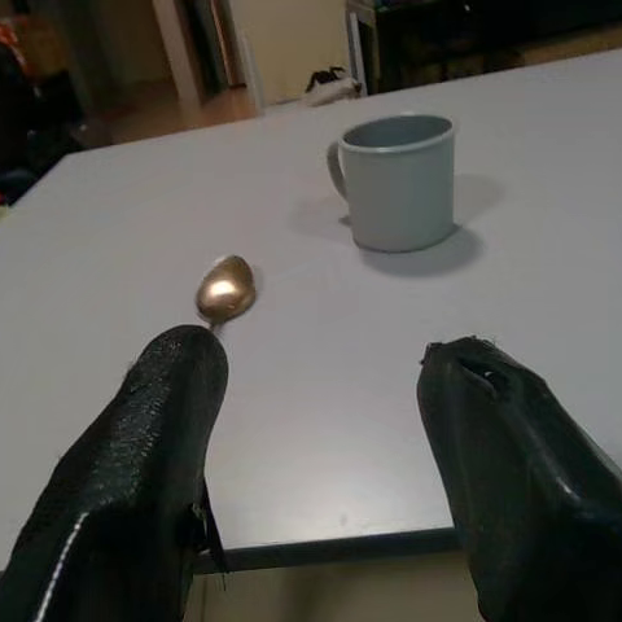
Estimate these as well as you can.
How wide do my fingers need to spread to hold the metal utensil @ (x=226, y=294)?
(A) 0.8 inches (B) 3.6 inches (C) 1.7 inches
(C) 1.7 inches
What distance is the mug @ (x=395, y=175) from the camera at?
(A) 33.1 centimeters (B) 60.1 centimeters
(A) 33.1 centimeters
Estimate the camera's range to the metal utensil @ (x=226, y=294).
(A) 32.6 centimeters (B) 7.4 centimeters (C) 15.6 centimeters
(A) 32.6 centimeters
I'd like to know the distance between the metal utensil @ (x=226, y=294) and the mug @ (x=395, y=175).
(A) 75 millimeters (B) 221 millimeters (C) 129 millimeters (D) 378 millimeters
(C) 129 millimeters
